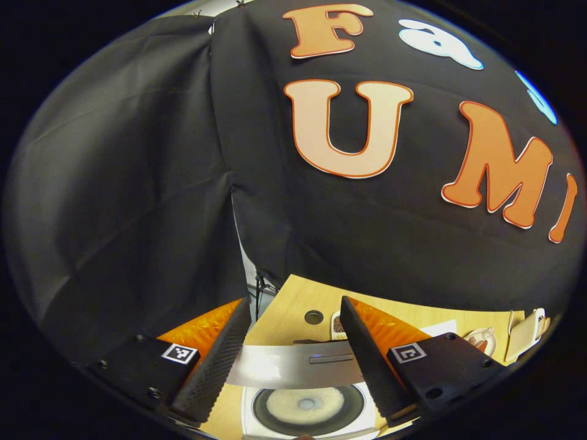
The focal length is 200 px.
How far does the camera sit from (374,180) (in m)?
0.462

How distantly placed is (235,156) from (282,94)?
31.0 cm

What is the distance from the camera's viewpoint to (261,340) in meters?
0.437

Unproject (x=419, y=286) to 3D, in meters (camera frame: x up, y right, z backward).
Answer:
(-0.256, 0.426, -0.527)

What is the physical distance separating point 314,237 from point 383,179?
0.341 metres

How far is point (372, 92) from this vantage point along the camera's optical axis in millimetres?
336

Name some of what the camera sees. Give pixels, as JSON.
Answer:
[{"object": "open cooker pot", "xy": [307, 408]}]

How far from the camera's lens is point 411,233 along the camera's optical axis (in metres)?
0.469

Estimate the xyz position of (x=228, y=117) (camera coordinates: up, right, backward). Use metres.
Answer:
(0.410, -0.227, -0.574)

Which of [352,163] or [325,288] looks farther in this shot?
[325,288]

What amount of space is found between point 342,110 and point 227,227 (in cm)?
68.5

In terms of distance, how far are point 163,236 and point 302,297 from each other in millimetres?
504

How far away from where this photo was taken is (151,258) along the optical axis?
1.610 feet

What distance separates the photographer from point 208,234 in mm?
722

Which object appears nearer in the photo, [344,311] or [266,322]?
[344,311]

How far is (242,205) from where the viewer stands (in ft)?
2.542

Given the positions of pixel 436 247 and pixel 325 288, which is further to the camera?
pixel 325 288

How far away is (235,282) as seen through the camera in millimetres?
978
